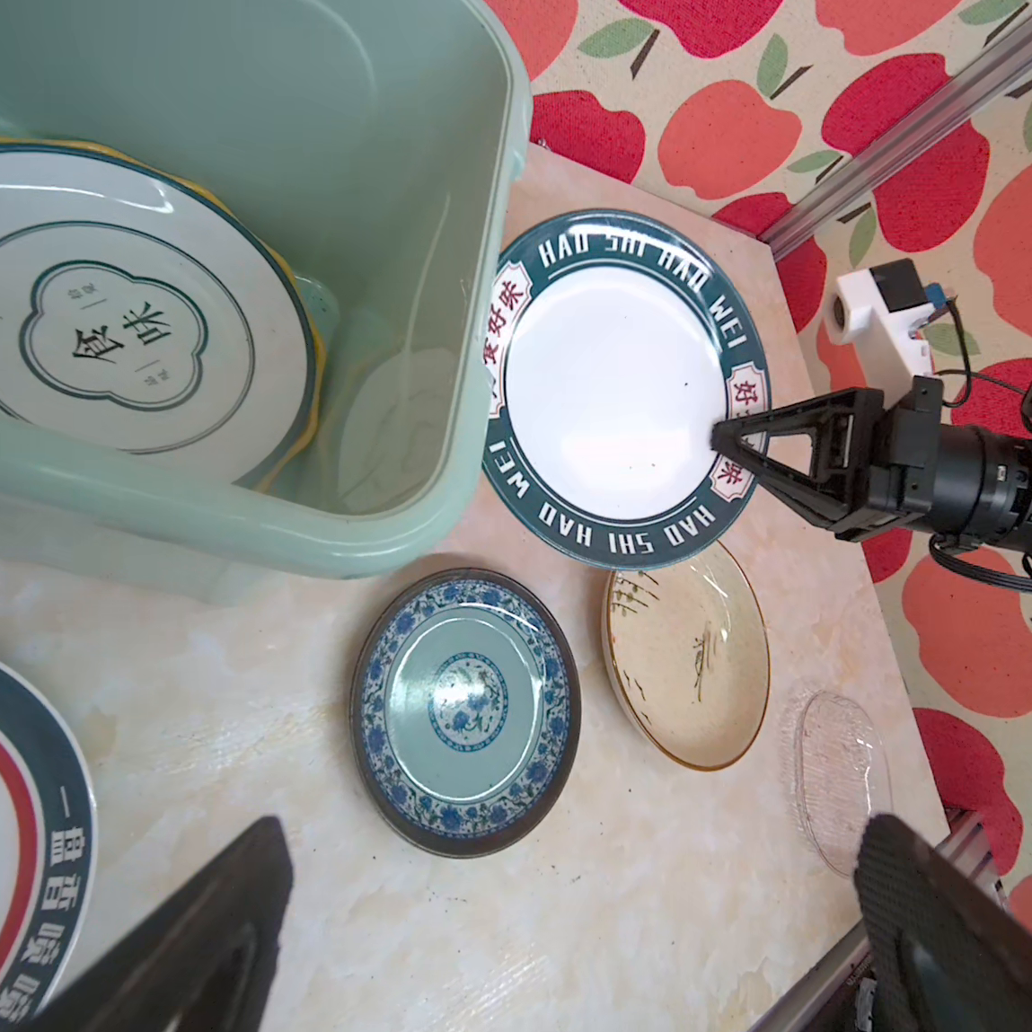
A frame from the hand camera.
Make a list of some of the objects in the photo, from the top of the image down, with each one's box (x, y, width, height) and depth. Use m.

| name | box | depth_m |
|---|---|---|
| beige oval dish | [604, 542, 167, 229] | 0.486 |
| blue floral plate | [350, 569, 230, 289] | 0.363 |

